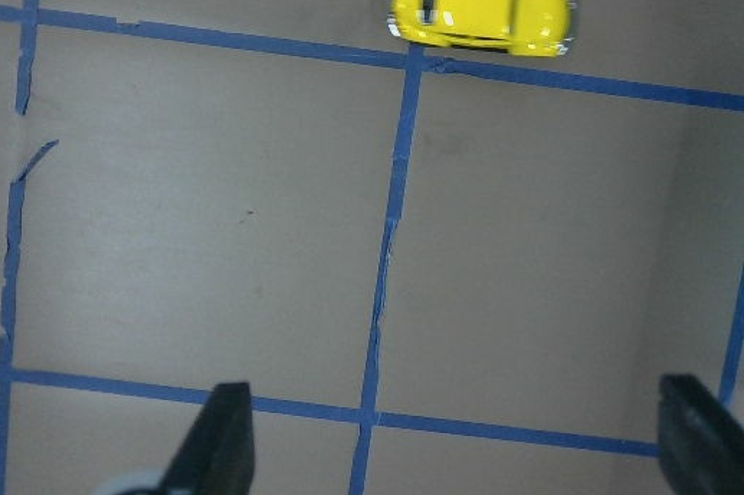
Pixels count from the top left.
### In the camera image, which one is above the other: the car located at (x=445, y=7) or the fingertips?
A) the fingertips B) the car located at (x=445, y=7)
B

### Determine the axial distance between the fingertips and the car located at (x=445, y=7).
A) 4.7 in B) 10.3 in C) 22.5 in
B

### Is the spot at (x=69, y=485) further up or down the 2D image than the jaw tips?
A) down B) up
A

